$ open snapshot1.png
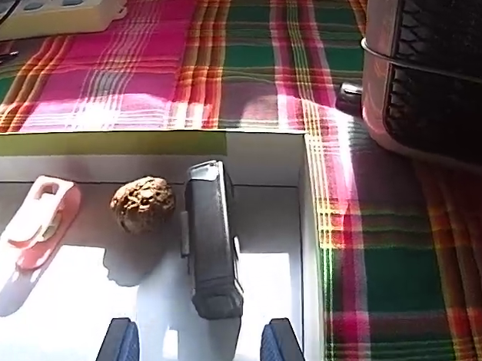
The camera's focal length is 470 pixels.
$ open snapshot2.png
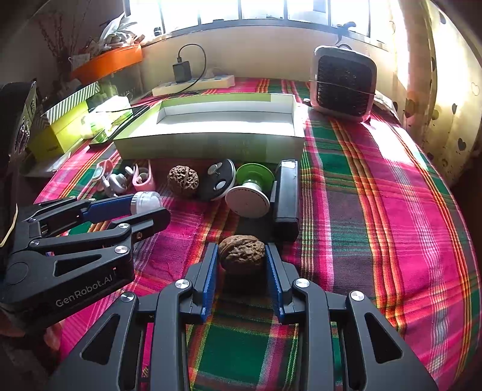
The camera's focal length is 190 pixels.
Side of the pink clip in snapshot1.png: left.
